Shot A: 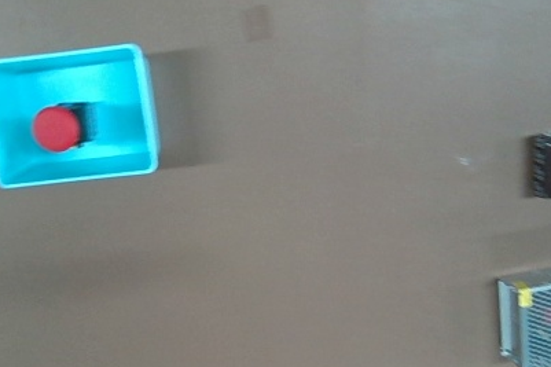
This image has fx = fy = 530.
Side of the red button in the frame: left.
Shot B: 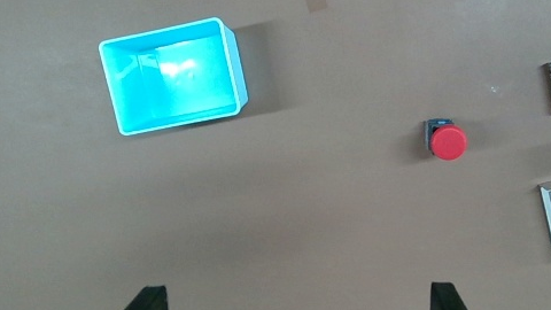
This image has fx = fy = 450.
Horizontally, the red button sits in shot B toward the right.
